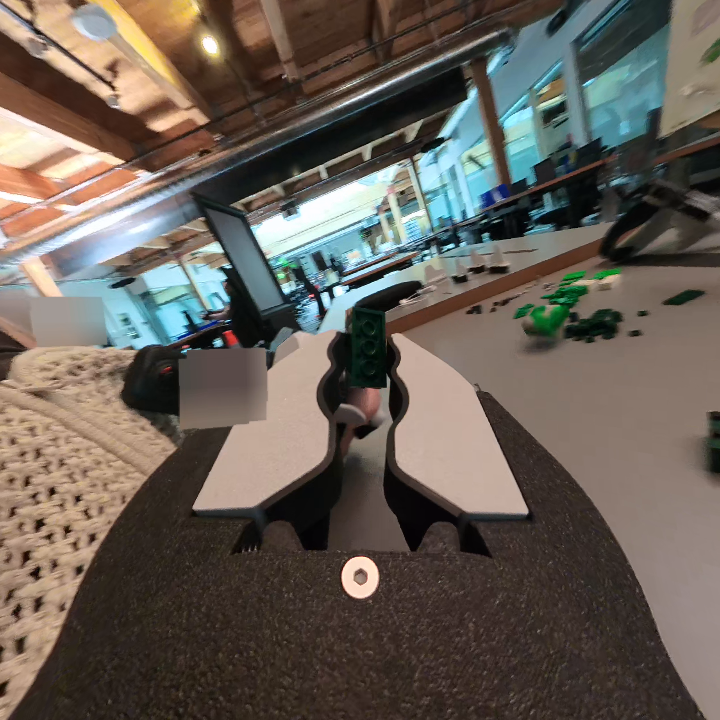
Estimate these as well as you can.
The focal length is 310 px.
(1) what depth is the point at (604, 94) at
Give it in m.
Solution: From the viewpoint of this photo, the point at (604, 94) is 4.3 m away.
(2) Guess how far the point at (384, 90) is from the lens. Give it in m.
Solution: Measured from the camera, the point at (384, 90) is 4.1 m away.
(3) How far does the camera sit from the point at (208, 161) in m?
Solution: From where the picture was taken, the point at (208, 161) is about 4.3 m away.
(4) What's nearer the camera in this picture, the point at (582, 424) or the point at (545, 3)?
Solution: Of the two, the point at (582, 424) and the point at (545, 3), the one nearest the camera is the point at (582, 424).
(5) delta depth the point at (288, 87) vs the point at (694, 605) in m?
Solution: The camera's distance to the point at (288, 87) is greater than its distance to the point at (694, 605) by 3.6 m.
